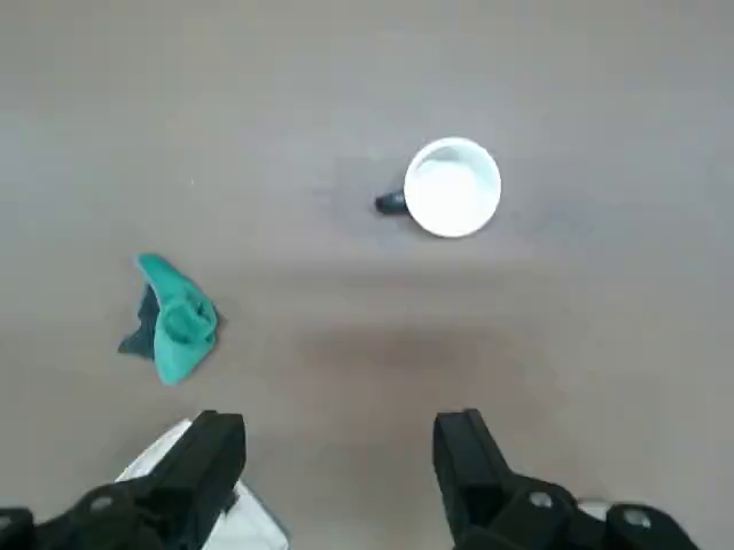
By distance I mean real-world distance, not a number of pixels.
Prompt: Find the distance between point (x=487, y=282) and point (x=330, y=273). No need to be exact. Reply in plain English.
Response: My estimate is 19 cm.

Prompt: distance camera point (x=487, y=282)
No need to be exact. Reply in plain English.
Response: It's 54 cm away.

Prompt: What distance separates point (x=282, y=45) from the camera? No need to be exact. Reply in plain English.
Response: Around 50 cm.

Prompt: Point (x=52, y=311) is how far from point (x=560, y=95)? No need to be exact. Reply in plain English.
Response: roughly 67 cm

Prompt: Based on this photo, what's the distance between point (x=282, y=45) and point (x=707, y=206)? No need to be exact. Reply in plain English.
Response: That's roughly 53 cm.

